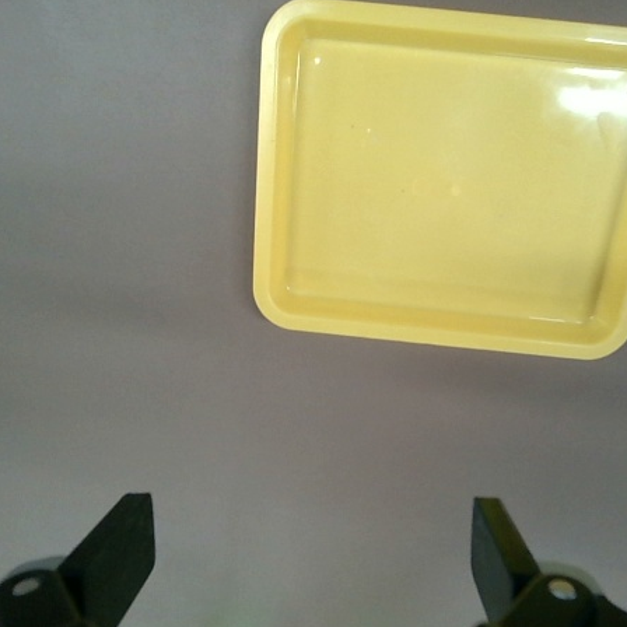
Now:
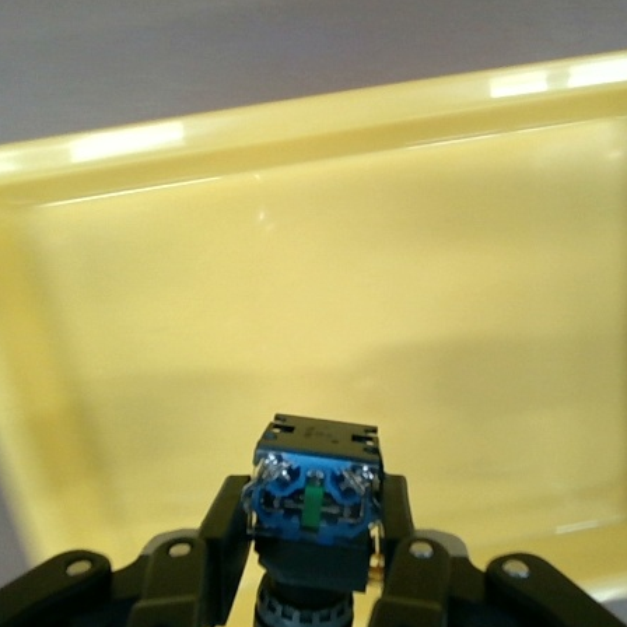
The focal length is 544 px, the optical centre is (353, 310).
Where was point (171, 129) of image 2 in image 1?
[404, 12]
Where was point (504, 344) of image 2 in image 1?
[538, 189]
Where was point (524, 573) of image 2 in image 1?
on the gripper
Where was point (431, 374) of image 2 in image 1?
[492, 195]
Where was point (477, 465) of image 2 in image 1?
[503, 261]
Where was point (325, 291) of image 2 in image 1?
[448, 129]
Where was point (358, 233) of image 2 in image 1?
[476, 100]
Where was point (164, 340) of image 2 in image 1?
[353, 133]
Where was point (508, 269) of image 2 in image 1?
[553, 144]
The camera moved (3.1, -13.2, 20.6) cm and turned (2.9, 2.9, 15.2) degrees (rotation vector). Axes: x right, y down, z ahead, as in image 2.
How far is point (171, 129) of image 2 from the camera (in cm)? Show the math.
Match in image 1: (404, 12)
Lens distortion: small
With the camera's turn undone = (404, 12) rotated by (-2.9, -2.9, -15.2) degrees = (302, 47)
Parallax in x = 302 − 171 = 131 px
Pixels from centre = 302 − 353 = -51 px
Depth = (focal length × move right − pixels from centre × move ahead) ÷ parallax = (544 × 3.1 − (-51) × 20.6) ÷ 131 = (1686.4 − (-1050.6)) ÷ 131 = 2737 ÷ 131 = 20.9 cm
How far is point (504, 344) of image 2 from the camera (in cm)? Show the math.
Match in image 1: (538, 189)
Lens distortion: small
With the camera's turn undone = (538, 189) rotated by (-2.9, -2.9, -15.2) degrees = (473, 179)
Parallax in y = 179 − 344 = -165 px
Pixels from centre = 179 − 310 = -131 px
Depth = (focal length × move down − pixels from centre × move ahead) ÷ parallax = (544 × (-13.2) − (-131) × 20.6) ÷ (-165) = (-7180.8 − (-2698.6)) ÷ (-165) = -4482.2 ÷ (-165) = 27.2 cm
